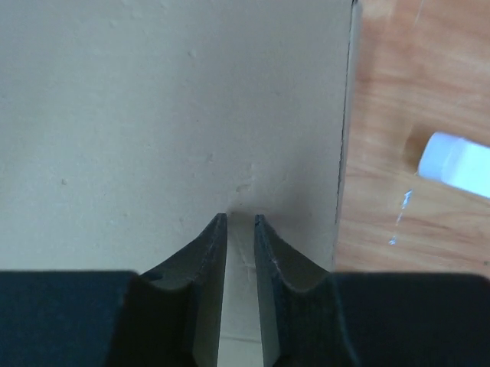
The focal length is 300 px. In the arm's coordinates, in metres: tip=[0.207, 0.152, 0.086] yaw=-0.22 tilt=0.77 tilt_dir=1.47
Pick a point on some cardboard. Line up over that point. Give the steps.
Cardboard: at (155, 116)
Spot straight below the gripper: (231, 218)
Offset right in the picture: about -0.039 m
Offset up in the picture: about 0.053 m
Picture right, in the arm's axes = (cos(yaw), sin(yaw)) = (cos(-0.22), sin(-0.22)) = (0.976, -0.218)
Picture up, in the arm's axes = (-sin(yaw), cos(yaw)) = (0.218, 0.976)
Move = offset right * picture right + offset up * picture up = -0.039 * (0.976, -0.218) + 0.053 * (0.218, 0.976) = (-0.027, 0.060) m
Target = tip + move = (0.207, 0.152) + (-0.027, 0.060) = (0.180, 0.212) m
Distance to move = sqrt((-0.027)^2 + 0.060^2) = 0.066 m
Already lined up (within 0.02 m)? 0.066 >= 0.02, so no
